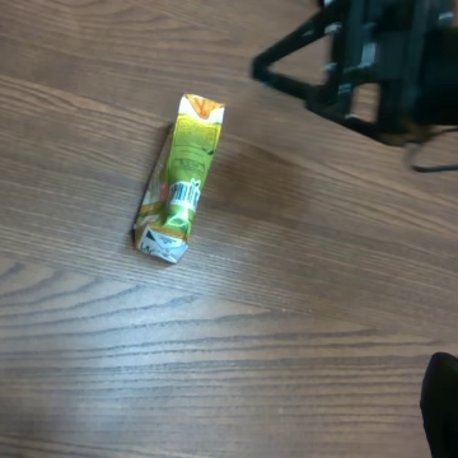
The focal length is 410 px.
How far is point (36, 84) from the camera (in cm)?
36.6
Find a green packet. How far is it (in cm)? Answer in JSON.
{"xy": [164, 222], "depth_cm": 30.8}
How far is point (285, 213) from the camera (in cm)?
39.7
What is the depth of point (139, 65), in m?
0.401
